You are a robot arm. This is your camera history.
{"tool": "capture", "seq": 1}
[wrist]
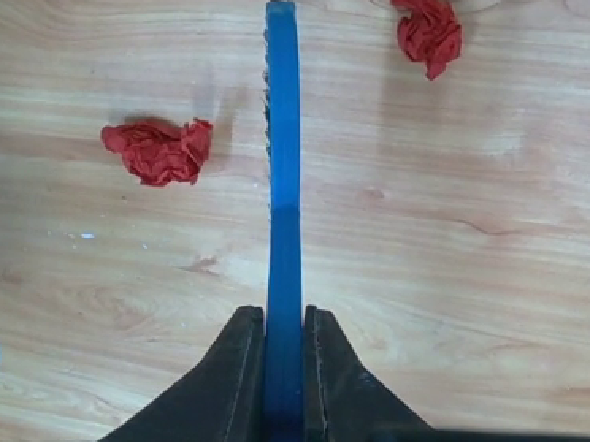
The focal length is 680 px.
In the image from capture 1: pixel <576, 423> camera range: 0.372 m
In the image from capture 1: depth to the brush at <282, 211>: 0.136 m
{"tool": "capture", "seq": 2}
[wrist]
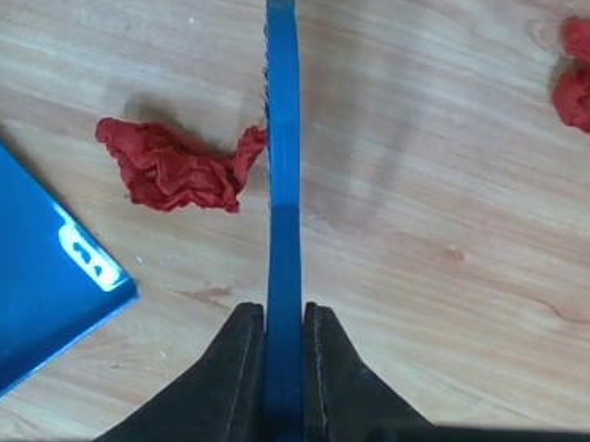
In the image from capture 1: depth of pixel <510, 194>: 0.334 m
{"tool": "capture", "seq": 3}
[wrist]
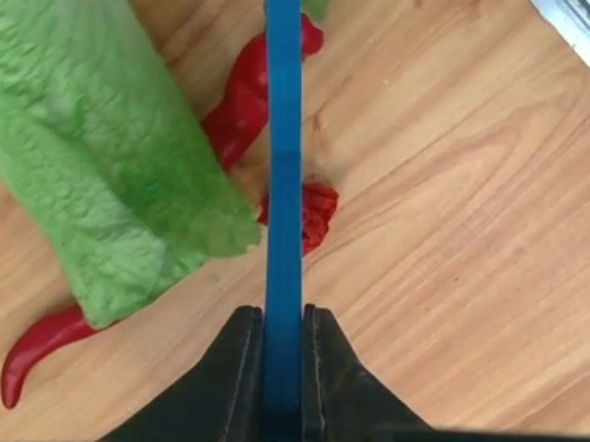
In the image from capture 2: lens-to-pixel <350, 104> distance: 0.271 m
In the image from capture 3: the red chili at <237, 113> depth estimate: 0.299 m
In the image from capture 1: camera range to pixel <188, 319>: 0.412 m
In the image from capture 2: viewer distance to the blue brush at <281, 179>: 0.141 m
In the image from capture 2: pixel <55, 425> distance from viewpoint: 0.361 m
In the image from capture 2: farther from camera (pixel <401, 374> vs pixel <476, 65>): pixel <401, 374>
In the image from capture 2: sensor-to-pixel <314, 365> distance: 0.106 m
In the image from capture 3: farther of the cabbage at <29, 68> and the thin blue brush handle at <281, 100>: the cabbage
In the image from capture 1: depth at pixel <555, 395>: 0.369 m
